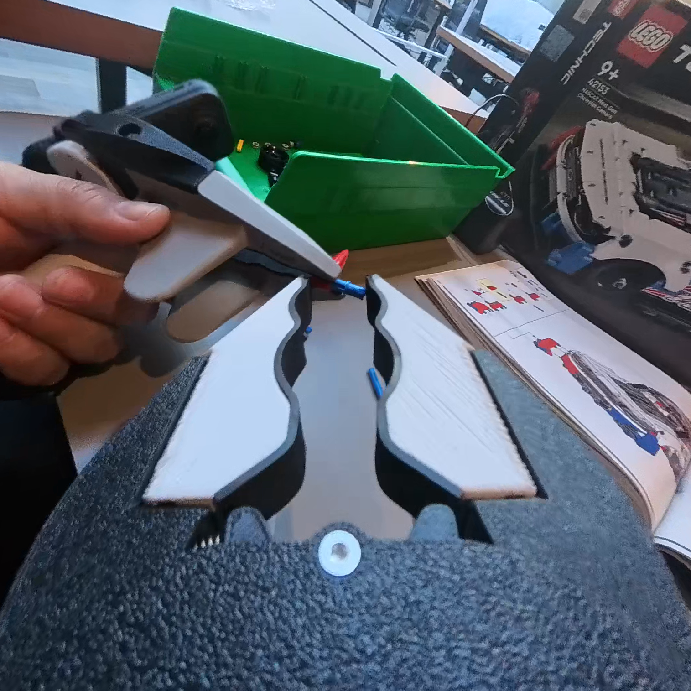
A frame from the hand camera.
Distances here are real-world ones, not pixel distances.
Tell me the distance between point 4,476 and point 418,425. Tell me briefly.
Roughly 12.0 inches.
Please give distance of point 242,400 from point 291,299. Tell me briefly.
Looks like 1.7 inches.
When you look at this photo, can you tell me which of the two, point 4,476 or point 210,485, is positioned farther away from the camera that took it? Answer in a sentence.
Point 4,476 is the more distant one.
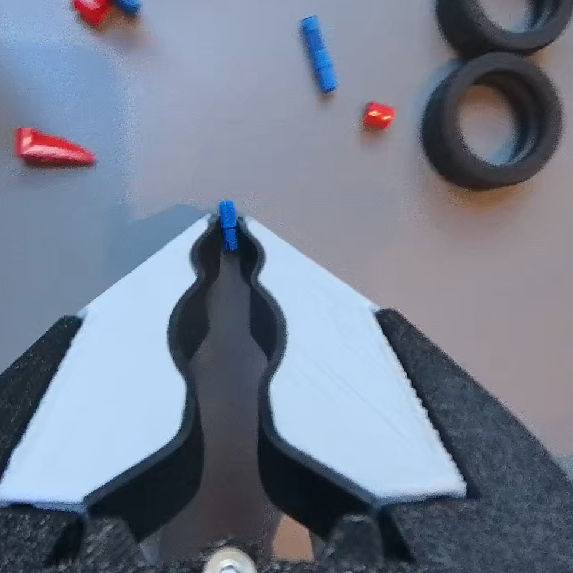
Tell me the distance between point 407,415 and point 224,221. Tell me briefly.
Roughly 3.4 inches.
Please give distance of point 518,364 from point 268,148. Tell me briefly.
Looks like 4.5 inches.
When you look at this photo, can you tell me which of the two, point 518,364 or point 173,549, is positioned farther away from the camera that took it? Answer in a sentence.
Point 518,364 is the more distant one.
